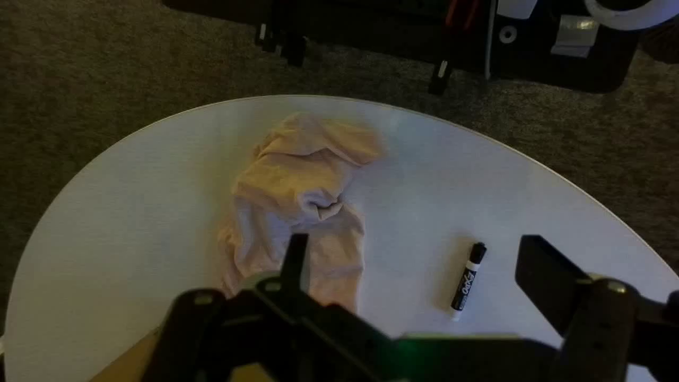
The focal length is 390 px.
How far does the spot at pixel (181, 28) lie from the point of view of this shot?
around 136.2 cm
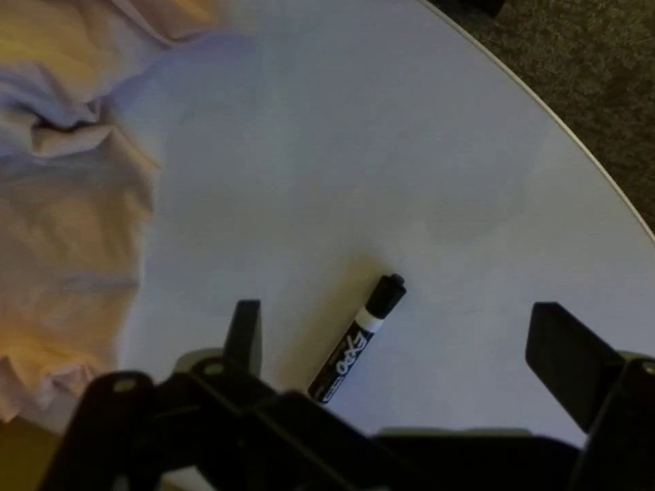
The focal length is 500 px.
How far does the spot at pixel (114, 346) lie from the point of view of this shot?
around 35.0 cm
